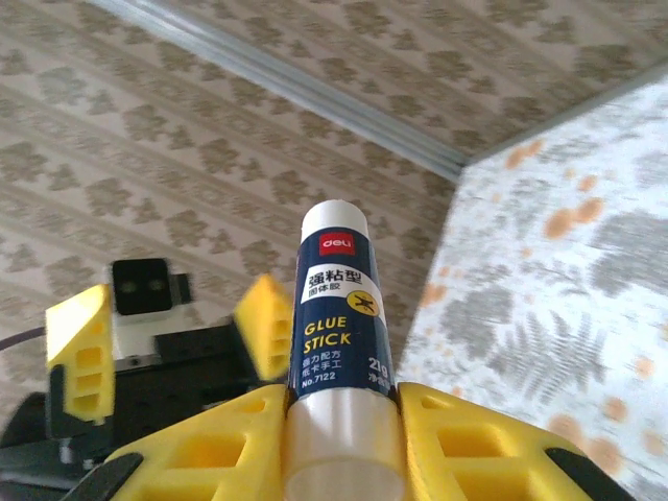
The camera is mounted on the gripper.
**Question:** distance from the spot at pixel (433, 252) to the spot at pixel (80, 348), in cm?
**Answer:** 72.4 centimetres

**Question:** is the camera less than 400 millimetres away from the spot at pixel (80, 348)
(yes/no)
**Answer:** yes

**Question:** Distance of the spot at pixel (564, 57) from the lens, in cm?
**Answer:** 50.3 centimetres

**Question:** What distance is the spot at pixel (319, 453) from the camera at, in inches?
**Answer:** 2.7 inches

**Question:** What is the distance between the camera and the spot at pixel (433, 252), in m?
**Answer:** 0.831 metres

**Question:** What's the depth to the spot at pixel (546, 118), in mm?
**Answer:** 621 millimetres

